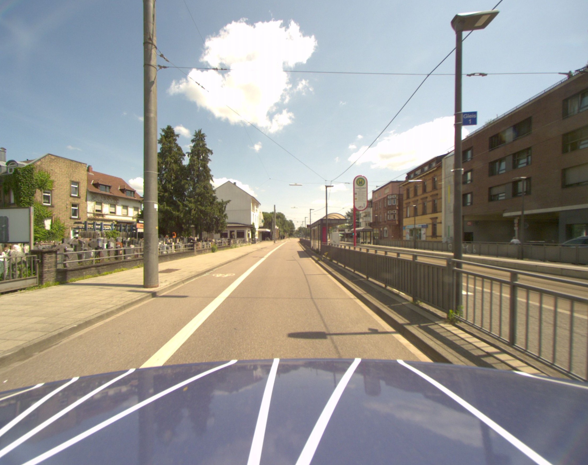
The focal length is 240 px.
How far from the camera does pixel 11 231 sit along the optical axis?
6013 mm

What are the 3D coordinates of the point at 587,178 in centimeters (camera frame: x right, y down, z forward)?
(2258, -414, 2057)

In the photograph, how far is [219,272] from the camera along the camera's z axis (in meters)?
11.2

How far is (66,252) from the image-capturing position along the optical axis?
1119cm

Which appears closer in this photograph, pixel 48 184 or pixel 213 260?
pixel 213 260

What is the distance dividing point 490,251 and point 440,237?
24.4m

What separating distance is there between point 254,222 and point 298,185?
79.5 feet

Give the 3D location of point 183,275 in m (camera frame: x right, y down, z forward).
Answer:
(-4.66, 1.77, 9.63)

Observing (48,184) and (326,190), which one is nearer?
(326,190)

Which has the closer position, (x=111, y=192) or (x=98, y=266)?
(x=98, y=266)

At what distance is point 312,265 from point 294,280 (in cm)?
496

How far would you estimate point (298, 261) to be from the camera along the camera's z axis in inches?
637

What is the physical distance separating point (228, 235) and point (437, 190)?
37863mm

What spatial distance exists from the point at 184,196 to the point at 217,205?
173 inches

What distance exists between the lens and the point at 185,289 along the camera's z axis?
747cm

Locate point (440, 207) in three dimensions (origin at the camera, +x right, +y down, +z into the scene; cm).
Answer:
(2270, -379, 3969)

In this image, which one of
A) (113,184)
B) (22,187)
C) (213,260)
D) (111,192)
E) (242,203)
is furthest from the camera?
(242,203)

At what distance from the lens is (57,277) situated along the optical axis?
638 centimetres

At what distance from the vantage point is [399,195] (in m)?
58.0

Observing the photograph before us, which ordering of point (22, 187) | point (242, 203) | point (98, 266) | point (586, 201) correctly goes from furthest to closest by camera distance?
1. point (242, 203)
2. point (22, 187)
3. point (586, 201)
4. point (98, 266)

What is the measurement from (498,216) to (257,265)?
36138 millimetres

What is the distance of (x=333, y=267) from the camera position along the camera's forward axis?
11511mm

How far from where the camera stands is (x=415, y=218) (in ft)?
155
